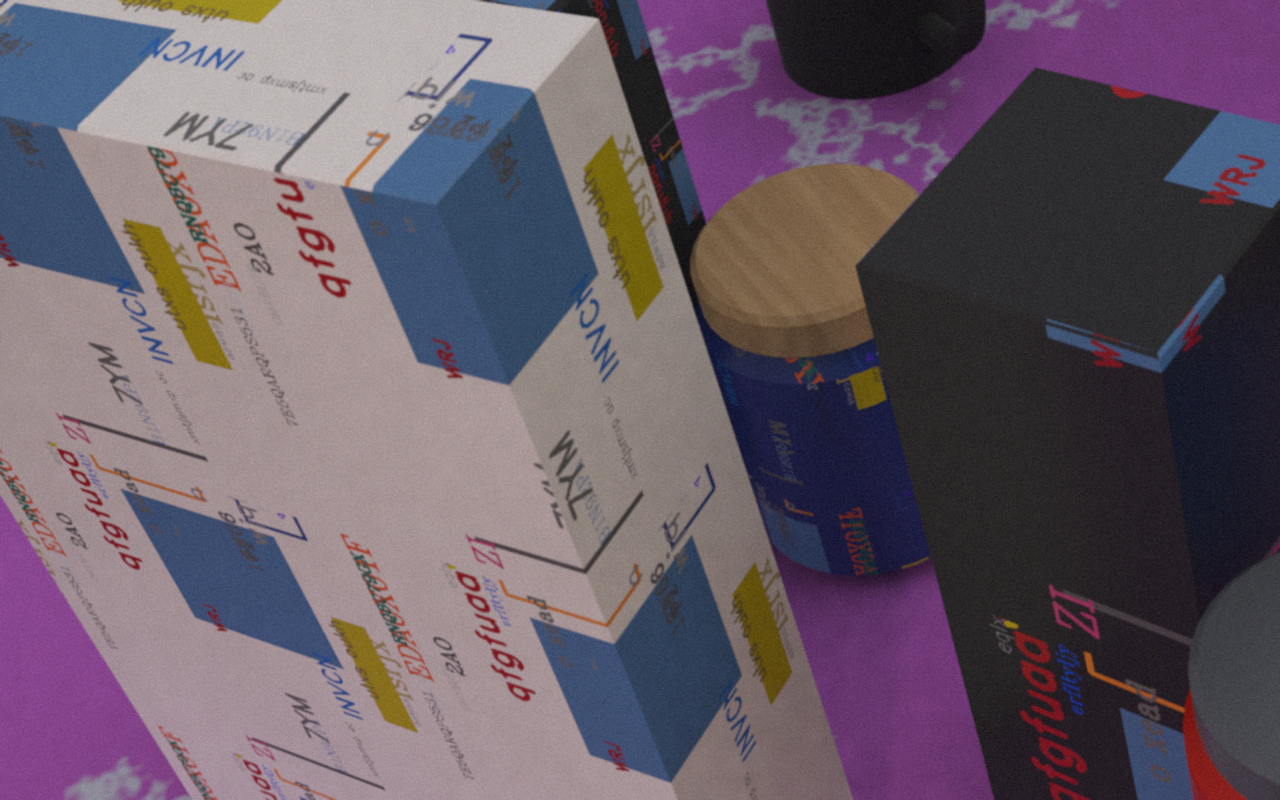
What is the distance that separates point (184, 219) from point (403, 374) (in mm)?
51

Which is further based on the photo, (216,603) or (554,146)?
(216,603)

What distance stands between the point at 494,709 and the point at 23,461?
13.5 centimetres

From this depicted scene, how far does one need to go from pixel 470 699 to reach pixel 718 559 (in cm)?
6.9

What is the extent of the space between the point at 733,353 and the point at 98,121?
0.23 m

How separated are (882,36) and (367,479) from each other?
39.9 cm

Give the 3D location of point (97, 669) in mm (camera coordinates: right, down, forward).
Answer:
(-169, 84, 742)

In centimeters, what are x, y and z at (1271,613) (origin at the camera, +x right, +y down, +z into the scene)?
(12.2, 4.1, 46.1)

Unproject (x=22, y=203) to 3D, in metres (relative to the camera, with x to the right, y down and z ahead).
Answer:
(-0.125, -0.040, 0.482)

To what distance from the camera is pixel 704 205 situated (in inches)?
32.74

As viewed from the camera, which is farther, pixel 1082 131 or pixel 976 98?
pixel 976 98

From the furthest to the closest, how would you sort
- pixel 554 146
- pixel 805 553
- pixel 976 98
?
pixel 976 98, pixel 805 553, pixel 554 146

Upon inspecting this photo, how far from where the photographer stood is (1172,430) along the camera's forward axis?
45.1 cm

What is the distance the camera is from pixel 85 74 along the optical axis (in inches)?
18.23

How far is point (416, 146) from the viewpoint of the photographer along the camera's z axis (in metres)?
0.42

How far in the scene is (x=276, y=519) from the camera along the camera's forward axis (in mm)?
523

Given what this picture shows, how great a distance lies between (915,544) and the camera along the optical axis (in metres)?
0.67

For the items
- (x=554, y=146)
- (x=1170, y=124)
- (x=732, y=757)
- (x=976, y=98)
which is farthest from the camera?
(x=976, y=98)

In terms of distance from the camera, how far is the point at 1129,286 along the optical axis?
17.81 inches

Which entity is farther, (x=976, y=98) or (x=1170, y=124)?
(x=976, y=98)

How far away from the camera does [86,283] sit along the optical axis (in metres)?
0.49

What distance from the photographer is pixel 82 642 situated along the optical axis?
75.3cm

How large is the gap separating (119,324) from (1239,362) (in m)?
0.23
